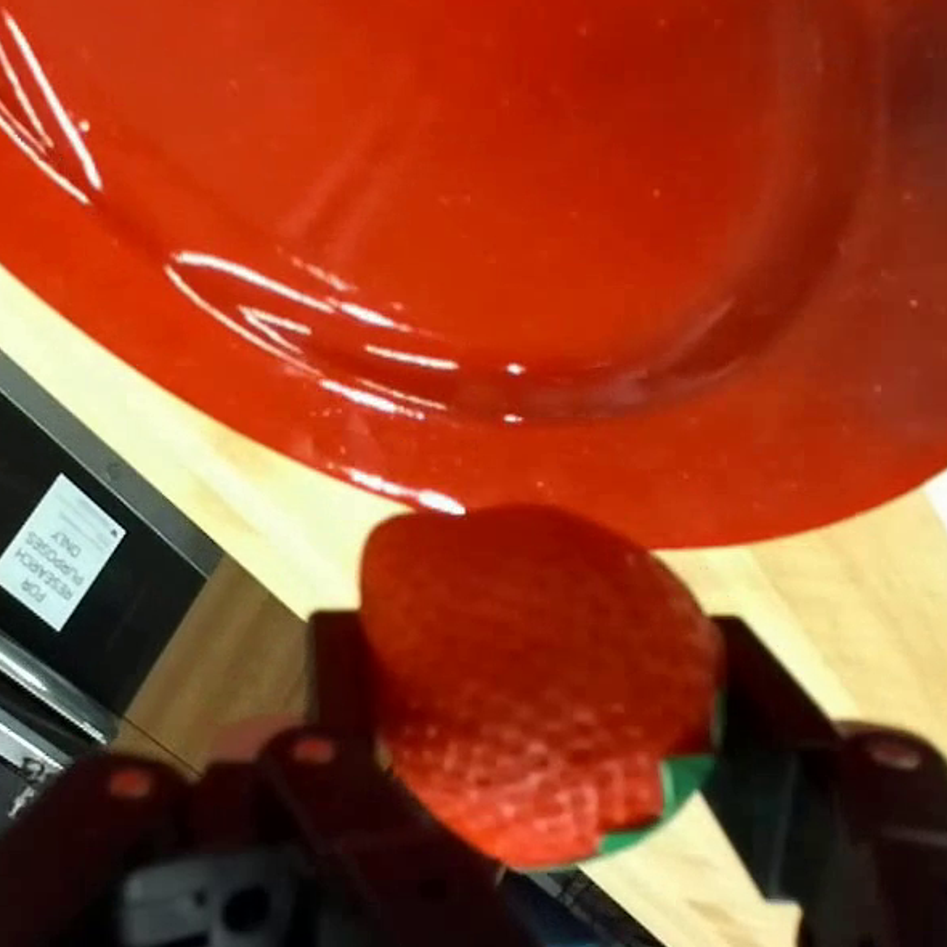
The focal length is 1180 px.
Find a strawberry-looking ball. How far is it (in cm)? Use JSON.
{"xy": [541, 689], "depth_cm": 13.9}
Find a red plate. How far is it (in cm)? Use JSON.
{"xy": [477, 140], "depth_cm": 22.1}
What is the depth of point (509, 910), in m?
0.092
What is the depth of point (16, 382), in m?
2.577
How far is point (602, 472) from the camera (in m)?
0.267
